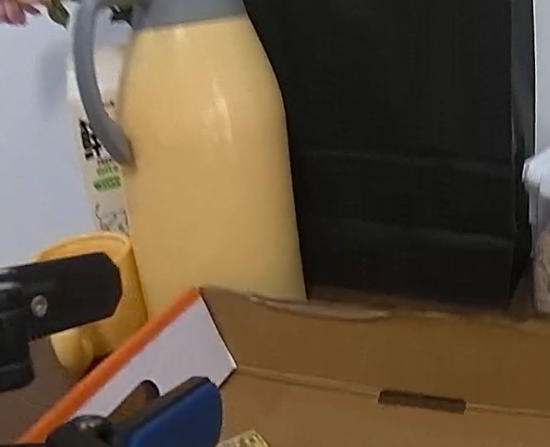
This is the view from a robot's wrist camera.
Does pixel <470, 81> lie farther from the camera than pixel <395, 318>? Return JSON.
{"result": true}
Quick one: depth of pixel <473, 438> (mm)? Return JSON.
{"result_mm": 353}
What distance is pixel <260, 184> from the camera at (mm)? Return JSON.
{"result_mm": 469}
Let me know whether pixel <548, 86> is farther from the camera than 300 millimetres. Return JSON.
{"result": true}
Quick one: depth of pixel <358, 61> (mm)? Return JSON.
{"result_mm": 504}
Range to pixel <281, 272> (mm)? Return JSON.
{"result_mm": 498}
